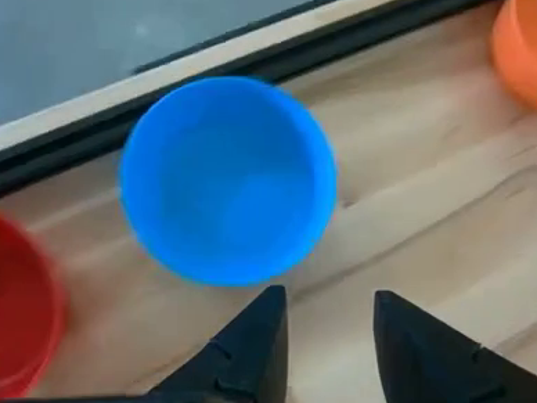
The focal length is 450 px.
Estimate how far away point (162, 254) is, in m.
0.24
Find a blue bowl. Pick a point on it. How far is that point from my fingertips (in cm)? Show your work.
Where the fingertips would meet: pixel (337, 308), depth ≈ 11.0 cm
Blue bowl: pixel (226, 177), depth ≈ 29.0 cm
Forward = object depth − fingertip depth = 29.0 − 11.0 = 18.0 cm
Right of the fingertips ≈ -5.5 cm
Down from the fingertips ≈ -5.3 cm
Straight-line distance = √(forward² + right² + down²) = √(18.0² + (-5.5)² + (-5.3)²) = 19.6 cm
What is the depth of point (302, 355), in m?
0.29
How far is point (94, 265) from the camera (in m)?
0.28
